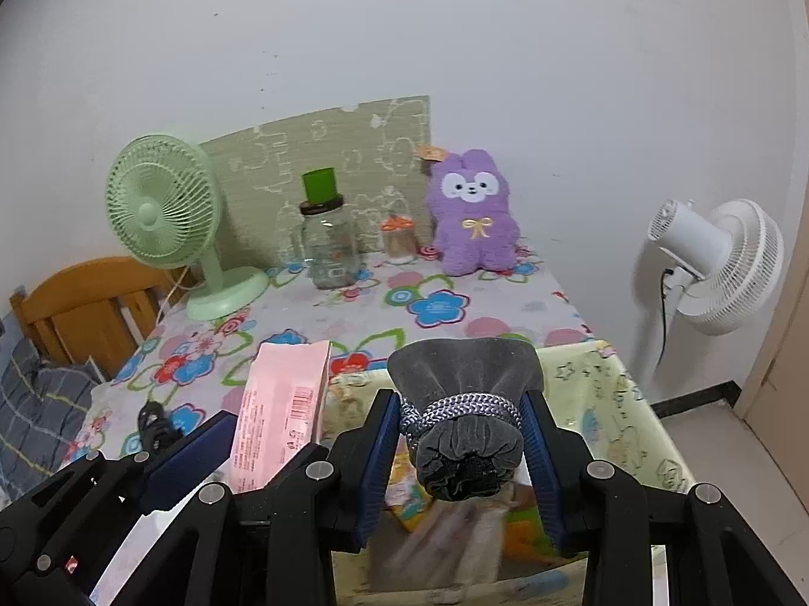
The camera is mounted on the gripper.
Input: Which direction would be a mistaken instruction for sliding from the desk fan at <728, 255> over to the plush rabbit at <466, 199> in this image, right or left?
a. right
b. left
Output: a
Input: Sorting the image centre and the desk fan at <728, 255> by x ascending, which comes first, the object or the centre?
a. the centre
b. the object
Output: a
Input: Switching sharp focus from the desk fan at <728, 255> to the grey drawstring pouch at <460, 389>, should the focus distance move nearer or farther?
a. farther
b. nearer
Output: b
